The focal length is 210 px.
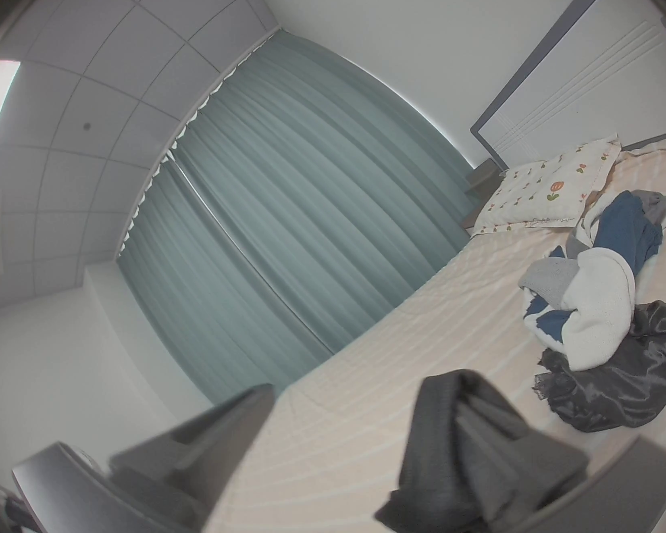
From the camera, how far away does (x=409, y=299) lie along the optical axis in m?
1.048

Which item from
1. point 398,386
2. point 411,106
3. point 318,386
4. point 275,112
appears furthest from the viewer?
point 275,112

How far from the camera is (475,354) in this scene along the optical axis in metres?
0.382

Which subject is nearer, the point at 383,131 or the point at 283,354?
the point at 383,131

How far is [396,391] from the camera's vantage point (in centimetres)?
49.4

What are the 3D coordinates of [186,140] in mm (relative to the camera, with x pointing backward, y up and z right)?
(-1662, 1272, -1469)

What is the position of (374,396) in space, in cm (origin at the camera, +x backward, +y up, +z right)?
(-54.9, -38.7, 12.1)

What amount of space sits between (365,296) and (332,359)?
0.510 metres

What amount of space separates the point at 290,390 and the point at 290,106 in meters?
2.110

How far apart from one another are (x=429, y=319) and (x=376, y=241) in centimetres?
82.0

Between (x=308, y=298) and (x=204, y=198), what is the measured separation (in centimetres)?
128.6

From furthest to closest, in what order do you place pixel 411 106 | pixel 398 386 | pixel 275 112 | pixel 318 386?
pixel 275 112
pixel 411 106
pixel 318 386
pixel 398 386

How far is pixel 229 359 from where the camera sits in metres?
1.797

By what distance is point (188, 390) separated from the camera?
1.831 m

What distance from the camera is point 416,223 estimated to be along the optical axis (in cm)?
136.7

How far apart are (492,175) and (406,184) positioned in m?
0.561

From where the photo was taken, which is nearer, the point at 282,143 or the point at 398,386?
the point at 398,386

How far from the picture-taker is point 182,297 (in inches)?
72.17

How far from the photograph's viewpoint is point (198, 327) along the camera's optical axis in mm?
1831

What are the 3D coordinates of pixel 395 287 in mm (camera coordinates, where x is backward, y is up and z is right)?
(-1433, -148, 440)

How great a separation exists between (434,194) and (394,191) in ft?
0.928

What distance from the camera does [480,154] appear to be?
3.462 feet
